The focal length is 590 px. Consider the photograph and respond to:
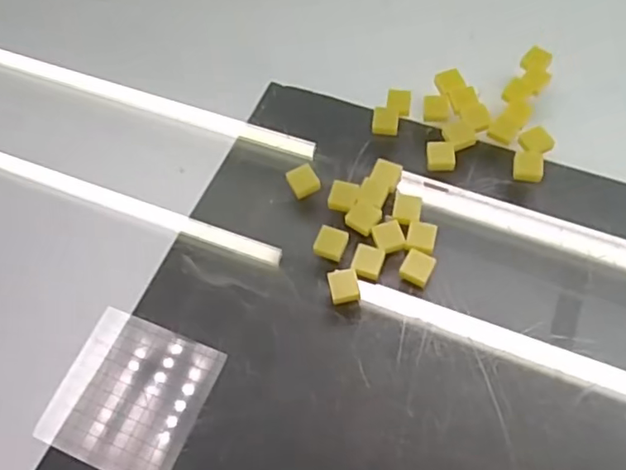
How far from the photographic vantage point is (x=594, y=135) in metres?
1.134

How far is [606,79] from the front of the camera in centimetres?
110.0

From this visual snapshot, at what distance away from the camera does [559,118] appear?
1176mm

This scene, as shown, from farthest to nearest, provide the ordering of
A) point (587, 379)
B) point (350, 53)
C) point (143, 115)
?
point (350, 53) > point (143, 115) > point (587, 379)

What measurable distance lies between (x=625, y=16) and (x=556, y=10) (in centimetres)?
12.6

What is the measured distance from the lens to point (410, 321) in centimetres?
86.5

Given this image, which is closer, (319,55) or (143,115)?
(143,115)

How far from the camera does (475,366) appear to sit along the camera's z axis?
83.4 centimetres

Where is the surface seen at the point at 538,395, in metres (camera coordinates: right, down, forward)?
(0.323, 0.230, 0.836)

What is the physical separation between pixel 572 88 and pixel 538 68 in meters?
1.006

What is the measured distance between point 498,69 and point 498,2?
13.0 centimetres

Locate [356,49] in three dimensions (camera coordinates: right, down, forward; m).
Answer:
(0.093, -0.399, 1.267)

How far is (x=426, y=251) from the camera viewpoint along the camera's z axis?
0.215 m

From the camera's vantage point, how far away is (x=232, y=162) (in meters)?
1.051

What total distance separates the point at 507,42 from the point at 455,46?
10.4cm

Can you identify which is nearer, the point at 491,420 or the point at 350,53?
the point at 491,420

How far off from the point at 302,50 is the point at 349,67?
110 mm

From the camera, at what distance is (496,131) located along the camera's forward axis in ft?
0.782

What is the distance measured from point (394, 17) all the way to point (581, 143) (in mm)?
455

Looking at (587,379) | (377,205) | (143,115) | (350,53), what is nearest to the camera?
(377,205)

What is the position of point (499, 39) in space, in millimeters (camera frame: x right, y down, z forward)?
(376, -394, 1178)

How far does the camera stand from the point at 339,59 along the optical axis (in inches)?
50.19

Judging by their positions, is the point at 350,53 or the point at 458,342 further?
the point at 350,53
